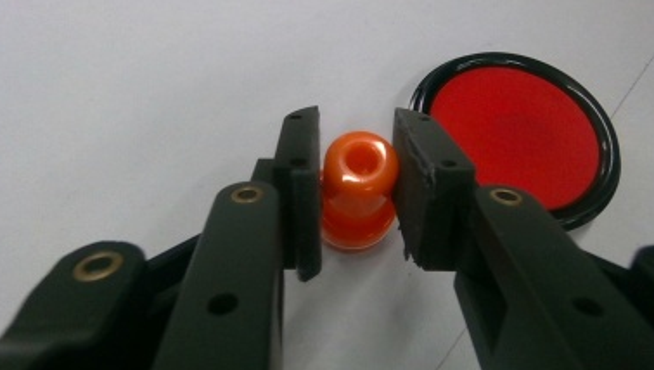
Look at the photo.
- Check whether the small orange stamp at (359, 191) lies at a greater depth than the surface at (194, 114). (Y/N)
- N
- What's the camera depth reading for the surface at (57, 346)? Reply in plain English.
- I'd say 41 mm.
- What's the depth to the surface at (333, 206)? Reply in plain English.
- Depth: 97 mm.
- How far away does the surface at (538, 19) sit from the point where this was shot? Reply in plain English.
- 158 mm, roughly.
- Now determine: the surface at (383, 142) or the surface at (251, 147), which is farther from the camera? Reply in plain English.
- The surface at (251, 147) sits farther back.
